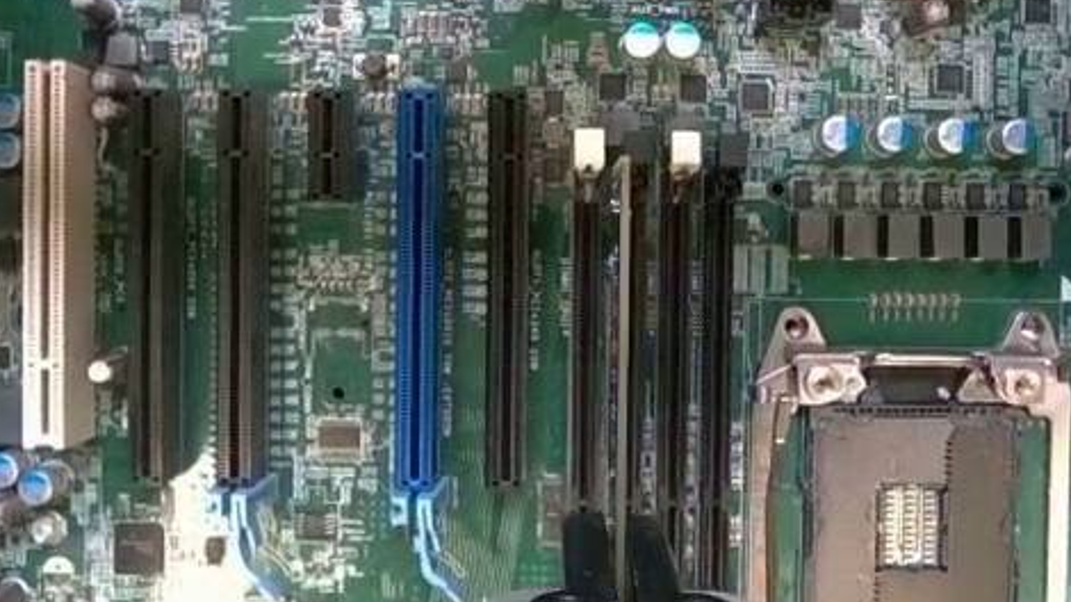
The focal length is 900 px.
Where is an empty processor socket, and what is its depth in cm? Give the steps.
Pixel: (912, 498)
Opposite edges: (806, 517), (1013, 529)
Apparent size = √((1013 − 806)² + (529 − 517)²) = 207 px
Real size ≈ 4.9 cm
Depth = focal length × real size ÷ apparent size = 900 × 4.9 ÷ 207 = 21.3 cm
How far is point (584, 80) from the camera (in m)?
0.211
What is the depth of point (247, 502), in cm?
19.8
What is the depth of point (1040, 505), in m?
0.212
